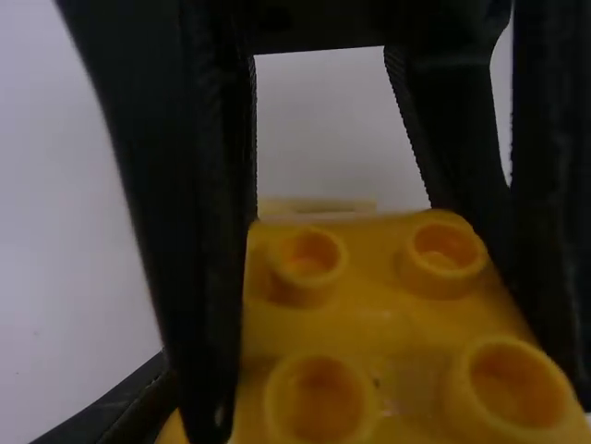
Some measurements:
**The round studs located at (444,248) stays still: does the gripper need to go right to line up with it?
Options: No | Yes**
Yes

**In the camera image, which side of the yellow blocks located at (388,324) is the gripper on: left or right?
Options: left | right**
left

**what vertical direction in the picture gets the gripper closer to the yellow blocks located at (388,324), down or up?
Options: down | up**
up

